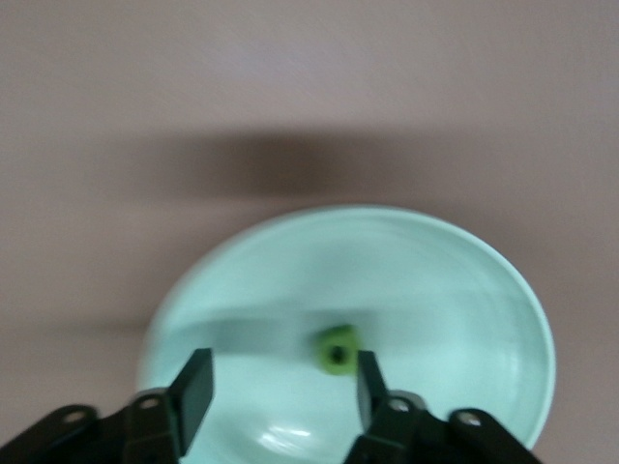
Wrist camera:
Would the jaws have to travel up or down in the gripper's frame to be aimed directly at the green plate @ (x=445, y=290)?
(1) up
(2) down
(1) up

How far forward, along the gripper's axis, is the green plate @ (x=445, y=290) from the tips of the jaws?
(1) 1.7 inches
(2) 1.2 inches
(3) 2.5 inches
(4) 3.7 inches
(2) 1.2 inches

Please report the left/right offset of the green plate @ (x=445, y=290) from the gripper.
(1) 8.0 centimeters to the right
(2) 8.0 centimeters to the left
(1) 8.0 centimeters to the right

